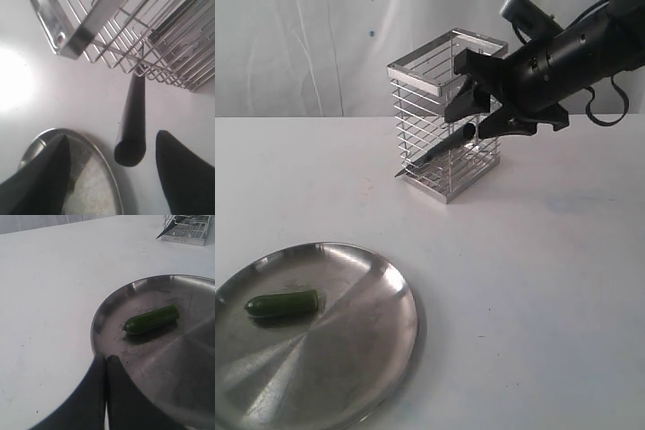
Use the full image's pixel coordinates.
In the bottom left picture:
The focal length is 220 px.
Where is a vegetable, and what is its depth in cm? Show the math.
Location: (150, 319)
Edges: (123, 330), (178, 312)
Span in the image = √((178 - 123)² + (330 - 312)²) = 58 px
True span ≈ 8.6 cm
Distance = focal length × true span / span in the image = 220 × 8.6 / 58 = 32.6 cm
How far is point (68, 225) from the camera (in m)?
0.688
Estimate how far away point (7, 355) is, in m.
0.308
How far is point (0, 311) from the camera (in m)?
0.381
